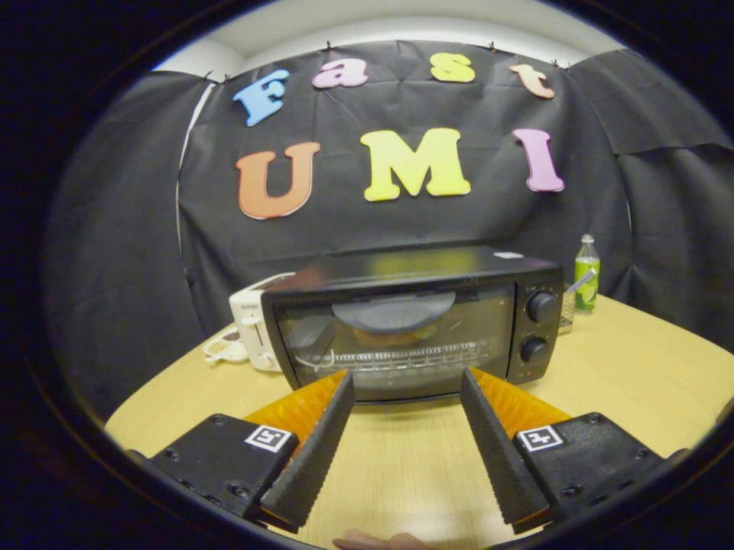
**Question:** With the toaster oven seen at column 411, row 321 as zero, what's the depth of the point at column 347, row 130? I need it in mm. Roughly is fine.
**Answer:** ~518 mm

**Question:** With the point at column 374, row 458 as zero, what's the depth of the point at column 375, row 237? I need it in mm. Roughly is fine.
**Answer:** ~555 mm

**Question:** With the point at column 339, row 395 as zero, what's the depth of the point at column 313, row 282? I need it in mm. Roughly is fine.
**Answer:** ~144 mm

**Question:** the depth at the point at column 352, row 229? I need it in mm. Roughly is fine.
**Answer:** ~745 mm

